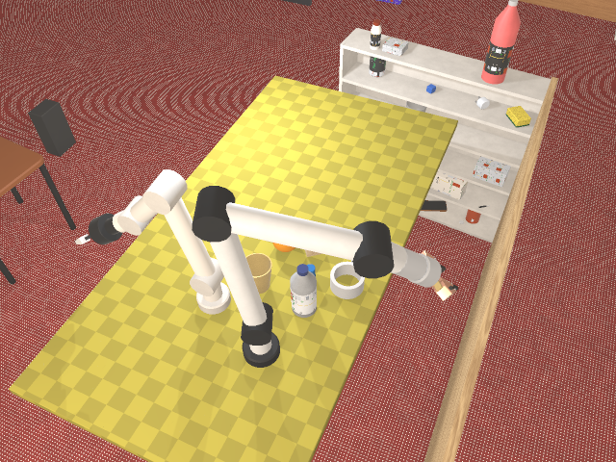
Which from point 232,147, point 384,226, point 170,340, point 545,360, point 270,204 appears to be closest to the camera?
point 384,226

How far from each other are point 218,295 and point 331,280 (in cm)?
31.3

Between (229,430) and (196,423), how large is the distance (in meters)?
0.08

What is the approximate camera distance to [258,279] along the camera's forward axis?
4.938 feet

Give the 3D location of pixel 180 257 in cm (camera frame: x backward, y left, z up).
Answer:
(-166.7, 38.4, -8.0)

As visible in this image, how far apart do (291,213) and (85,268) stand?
4.315 feet

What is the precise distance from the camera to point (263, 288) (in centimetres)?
155.3

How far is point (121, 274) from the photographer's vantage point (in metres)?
1.63

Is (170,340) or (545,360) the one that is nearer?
(170,340)

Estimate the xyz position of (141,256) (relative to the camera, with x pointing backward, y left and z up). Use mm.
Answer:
(-1672, 504, -77)

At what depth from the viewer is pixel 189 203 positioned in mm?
1815

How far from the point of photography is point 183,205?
50.87 inches

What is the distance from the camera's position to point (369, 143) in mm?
1996

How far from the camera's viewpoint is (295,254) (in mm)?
1666

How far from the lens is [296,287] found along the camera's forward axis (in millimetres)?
1428

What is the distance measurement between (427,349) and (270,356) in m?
1.08

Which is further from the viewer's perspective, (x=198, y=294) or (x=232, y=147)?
(x=232, y=147)

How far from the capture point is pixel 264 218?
1.03 metres

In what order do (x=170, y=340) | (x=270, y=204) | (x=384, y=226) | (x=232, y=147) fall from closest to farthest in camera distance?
1. (x=384, y=226)
2. (x=170, y=340)
3. (x=270, y=204)
4. (x=232, y=147)

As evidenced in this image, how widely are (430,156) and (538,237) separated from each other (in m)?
1.05

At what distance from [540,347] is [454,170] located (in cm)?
84.1

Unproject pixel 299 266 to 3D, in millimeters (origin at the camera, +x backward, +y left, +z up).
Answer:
(-1415, 21, -90)

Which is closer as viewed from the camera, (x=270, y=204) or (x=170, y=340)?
(x=170, y=340)
